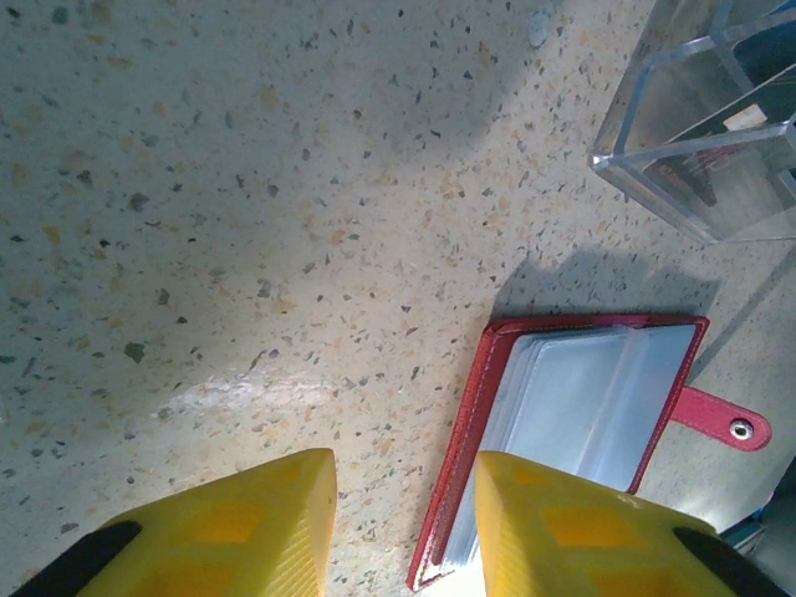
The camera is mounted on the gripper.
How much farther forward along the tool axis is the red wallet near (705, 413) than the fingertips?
127 mm
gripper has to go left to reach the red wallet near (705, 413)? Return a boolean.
false
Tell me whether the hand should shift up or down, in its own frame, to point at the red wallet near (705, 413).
down
